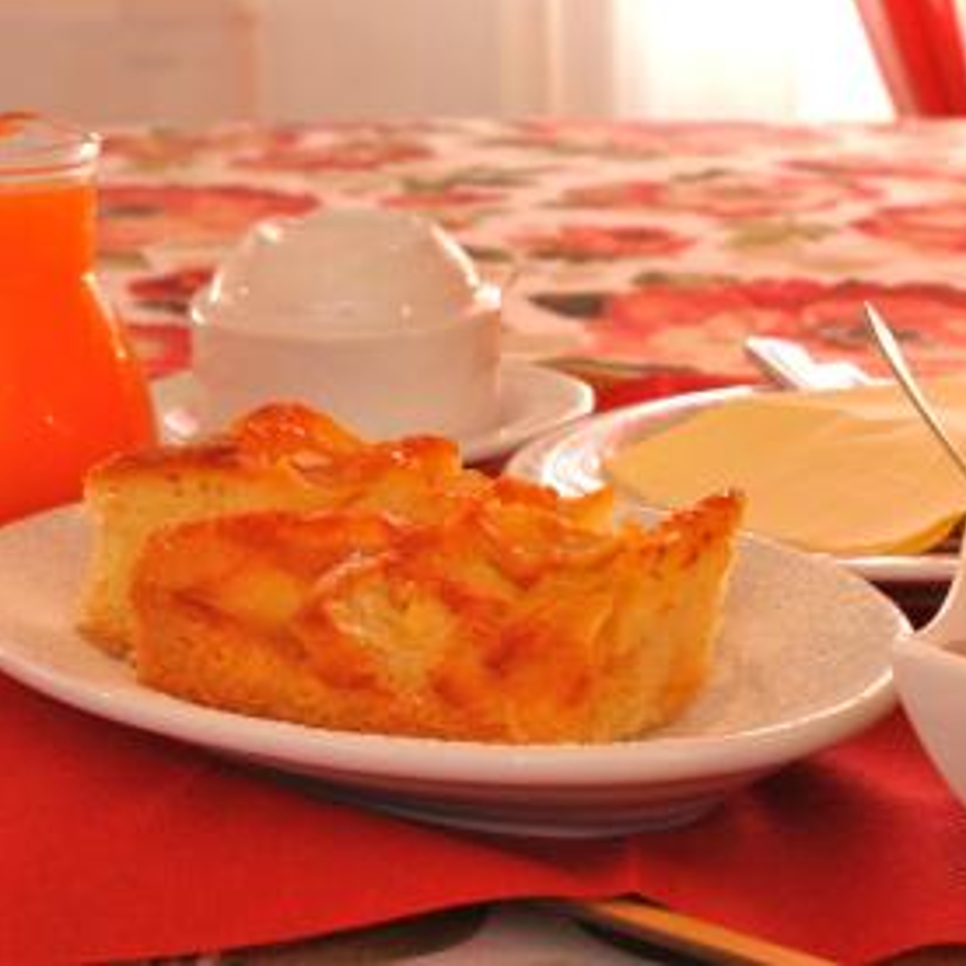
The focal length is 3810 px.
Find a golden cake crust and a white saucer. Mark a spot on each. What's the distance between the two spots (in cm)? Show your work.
Golden cake crust: at (400, 586), depth ~ 70.5 cm
White saucer: at (498, 789), depth ~ 68.2 cm
Difference across the image ~ 4.0 cm
Depth difference = 70.5 - 68.2 = 2.3 cm
Total distance = sqrt(difference across the image**2 + depth difference**2) = sqrt(4.0**2 + 2.3**2) = 4.6 cm
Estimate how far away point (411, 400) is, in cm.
98.3
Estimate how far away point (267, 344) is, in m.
0.980
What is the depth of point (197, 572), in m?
0.729
